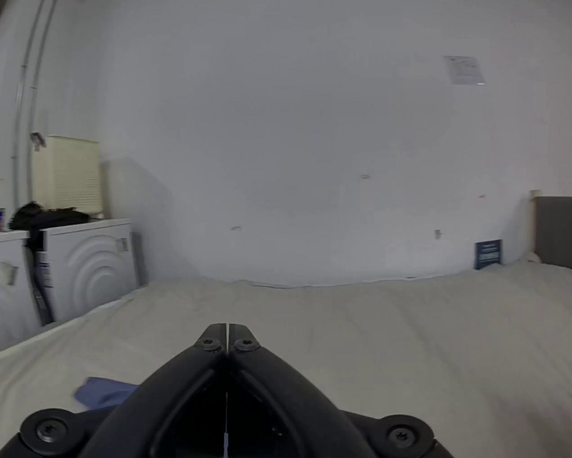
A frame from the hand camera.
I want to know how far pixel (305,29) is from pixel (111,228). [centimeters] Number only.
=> 146.6
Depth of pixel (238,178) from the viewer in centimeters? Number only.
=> 124.1
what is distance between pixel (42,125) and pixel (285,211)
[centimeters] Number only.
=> 192.3
